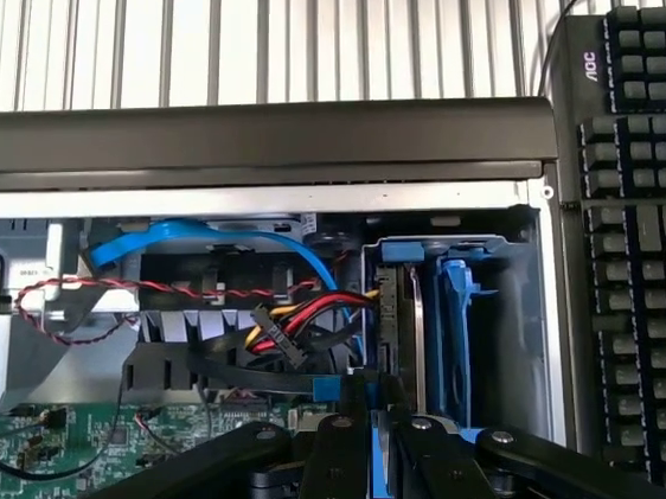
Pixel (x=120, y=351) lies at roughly 34cm from the camera.
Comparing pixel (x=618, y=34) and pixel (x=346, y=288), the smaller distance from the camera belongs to pixel (x=346, y=288).
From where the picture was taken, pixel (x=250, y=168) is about 18cm away.
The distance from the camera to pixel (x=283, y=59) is 39cm.
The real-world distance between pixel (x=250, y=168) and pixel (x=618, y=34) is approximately 31cm.
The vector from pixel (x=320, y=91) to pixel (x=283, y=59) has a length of 4cm.
